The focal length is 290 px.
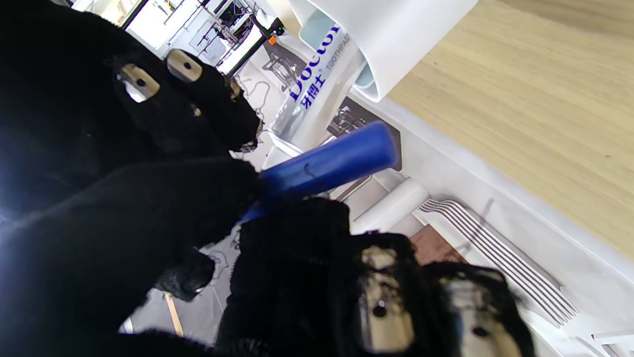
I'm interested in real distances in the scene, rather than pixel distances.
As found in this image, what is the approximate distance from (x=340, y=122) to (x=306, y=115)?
585mm

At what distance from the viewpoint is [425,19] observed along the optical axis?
0.194 metres

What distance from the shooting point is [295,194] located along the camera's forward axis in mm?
94

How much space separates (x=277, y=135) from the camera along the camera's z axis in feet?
0.614

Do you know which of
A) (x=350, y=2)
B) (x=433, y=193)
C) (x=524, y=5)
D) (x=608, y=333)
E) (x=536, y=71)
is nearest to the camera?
(x=350, y=2)

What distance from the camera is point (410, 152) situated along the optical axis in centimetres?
61.1

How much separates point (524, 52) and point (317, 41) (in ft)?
0.545

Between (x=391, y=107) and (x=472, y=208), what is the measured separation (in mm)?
284

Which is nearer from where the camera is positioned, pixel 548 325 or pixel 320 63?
pixel 320 63

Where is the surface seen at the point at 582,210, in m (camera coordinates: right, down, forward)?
(0.312, 0.037, 0.341)

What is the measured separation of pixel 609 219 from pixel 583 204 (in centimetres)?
2.7

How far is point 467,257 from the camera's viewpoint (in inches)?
17.94

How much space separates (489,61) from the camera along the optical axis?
0.278m

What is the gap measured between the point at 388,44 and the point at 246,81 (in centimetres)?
89.5

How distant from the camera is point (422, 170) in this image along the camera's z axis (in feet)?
1.906

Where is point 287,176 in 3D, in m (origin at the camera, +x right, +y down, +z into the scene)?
(-0.009, -0.001, 0.093)

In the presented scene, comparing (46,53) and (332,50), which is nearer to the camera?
(46,53)

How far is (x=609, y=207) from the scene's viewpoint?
0.295m

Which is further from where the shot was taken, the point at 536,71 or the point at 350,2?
the point at 536,71

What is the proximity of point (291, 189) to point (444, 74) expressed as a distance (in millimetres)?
342

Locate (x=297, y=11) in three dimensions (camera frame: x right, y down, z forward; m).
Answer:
(-0.015, -0.133, 0.233)

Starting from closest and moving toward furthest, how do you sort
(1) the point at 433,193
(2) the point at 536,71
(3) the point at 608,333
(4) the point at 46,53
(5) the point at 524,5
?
(4) the point at 46,53 < (5) the point at 524,5 < (2) the point at 536,71 < (3) the point at 608,333 < (1) the point at 433,193

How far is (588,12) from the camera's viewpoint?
0.173m
